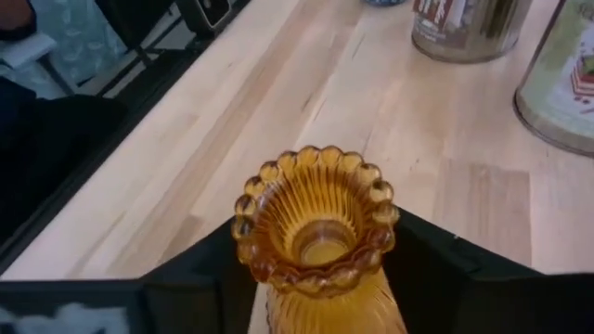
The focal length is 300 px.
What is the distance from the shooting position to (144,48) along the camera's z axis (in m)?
2.142

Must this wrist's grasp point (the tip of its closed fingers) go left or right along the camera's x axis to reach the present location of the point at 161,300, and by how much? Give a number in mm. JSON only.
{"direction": "left", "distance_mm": 28}

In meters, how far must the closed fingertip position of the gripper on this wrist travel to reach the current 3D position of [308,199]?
0.028

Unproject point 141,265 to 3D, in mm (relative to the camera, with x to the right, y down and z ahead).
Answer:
(-86, 56, 167)

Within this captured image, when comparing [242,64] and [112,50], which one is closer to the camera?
[242,64]

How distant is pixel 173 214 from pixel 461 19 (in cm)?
22.5

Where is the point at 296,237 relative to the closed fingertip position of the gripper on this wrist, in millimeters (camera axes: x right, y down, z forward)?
(-10, 2, -25)

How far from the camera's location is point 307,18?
0.302m

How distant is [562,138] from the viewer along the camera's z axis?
160 millimetres

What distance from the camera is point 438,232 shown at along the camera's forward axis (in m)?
0.079

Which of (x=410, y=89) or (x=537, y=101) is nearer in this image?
(x=537, y=101)

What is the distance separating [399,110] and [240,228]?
0.160 m

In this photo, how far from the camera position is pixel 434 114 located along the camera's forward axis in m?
0.194

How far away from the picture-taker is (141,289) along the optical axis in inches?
1.37

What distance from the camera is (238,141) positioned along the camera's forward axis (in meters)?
0.212

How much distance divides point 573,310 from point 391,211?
0.037 m

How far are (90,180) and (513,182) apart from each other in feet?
0.887

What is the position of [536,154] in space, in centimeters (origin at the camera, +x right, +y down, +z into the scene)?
(13.2, -0.6, 16.4)

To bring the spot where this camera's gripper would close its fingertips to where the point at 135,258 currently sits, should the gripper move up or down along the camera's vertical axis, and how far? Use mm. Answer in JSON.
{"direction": "down", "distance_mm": 34}

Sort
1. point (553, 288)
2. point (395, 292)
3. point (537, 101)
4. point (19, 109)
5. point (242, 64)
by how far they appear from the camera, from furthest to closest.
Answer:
point (19, 109), point (242, 64), point (537, 101), point (395, 292), point (553, 288)

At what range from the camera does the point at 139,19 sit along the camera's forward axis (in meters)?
2.134

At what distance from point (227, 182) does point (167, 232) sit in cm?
4.6

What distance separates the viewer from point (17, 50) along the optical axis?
0.615 meters

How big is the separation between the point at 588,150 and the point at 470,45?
0.098m

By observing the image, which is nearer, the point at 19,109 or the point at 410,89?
the point at 410,89

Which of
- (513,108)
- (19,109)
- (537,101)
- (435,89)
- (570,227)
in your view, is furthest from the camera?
(19,109)

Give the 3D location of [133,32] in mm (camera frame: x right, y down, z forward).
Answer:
(-1127, -929, 2071)
